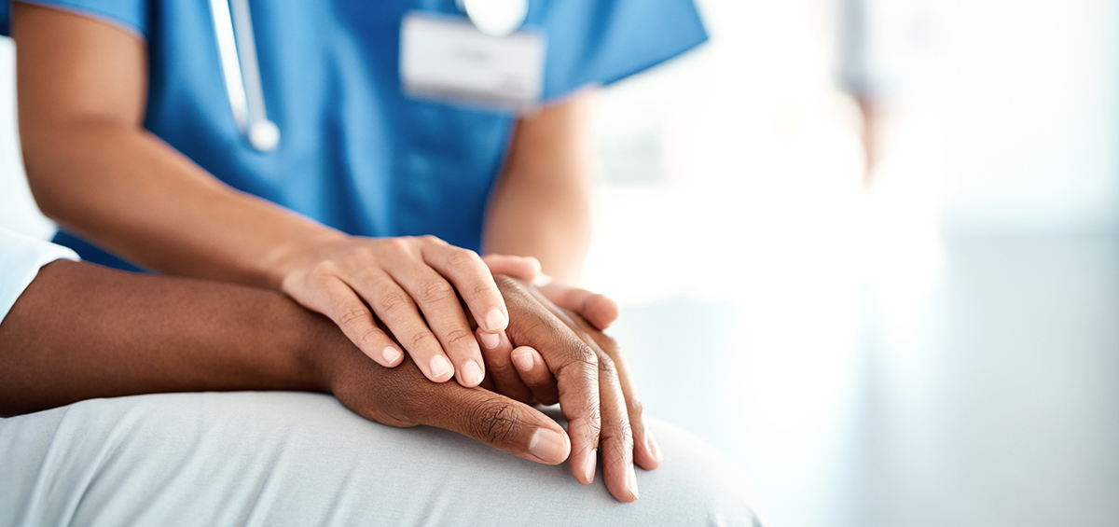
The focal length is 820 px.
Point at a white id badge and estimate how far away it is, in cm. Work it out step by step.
Position in the image: (470, 63)
Edge pixels: (401, 49), (543, 79)
Size in the image = sqrt((543 - 401)^2 + (79 - 49)^2) = 145 px
Real size ≈ 8.2 cm
Depth = focal length * real size / size in the image = 820 * 8.2 / 145 = 46.4 cm
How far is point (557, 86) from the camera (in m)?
0.492
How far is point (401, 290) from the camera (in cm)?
25.3
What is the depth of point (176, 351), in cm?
25.5
